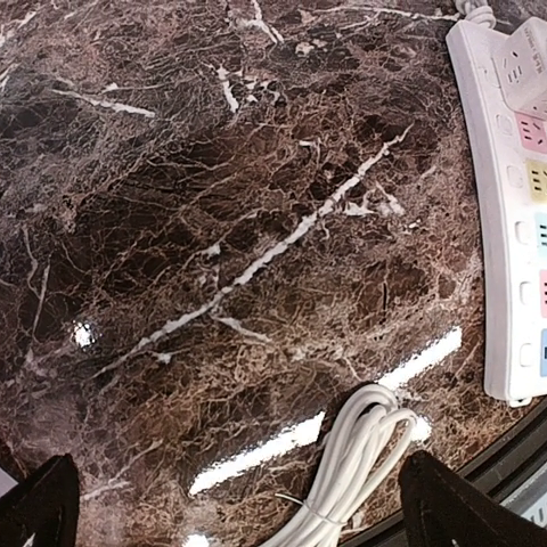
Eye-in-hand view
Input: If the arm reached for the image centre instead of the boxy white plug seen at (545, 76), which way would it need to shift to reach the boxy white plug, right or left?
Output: right
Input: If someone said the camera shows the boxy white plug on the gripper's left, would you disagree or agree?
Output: disagree
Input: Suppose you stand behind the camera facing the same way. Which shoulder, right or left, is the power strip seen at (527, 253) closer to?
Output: right
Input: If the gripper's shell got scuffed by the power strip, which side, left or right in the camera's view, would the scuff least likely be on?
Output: left
